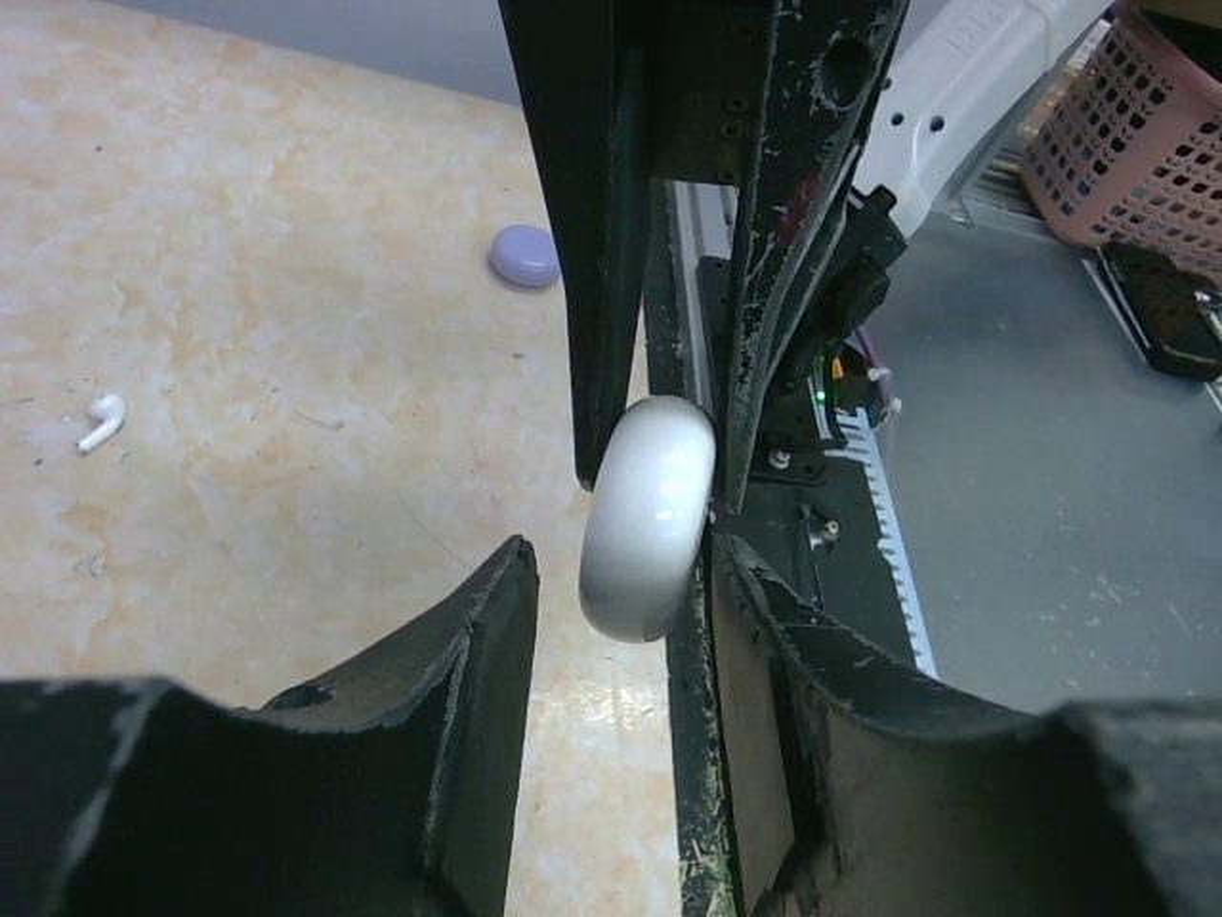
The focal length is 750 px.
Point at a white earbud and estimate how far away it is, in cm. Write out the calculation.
Location: (107, 409)
Edges: (96, 445), (113, 394)
Size in pixels = sqrt((113 - 96)^2 + (445 - 394)^2) = 54 px
True size ≈ 2.6 cm
Distance from the camera = focal length * true size / size in pixels = 750 * 2.6 / 54 = 36.1 cm
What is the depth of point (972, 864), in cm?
4.4
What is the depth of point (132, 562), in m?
0.329
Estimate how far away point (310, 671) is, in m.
0.326
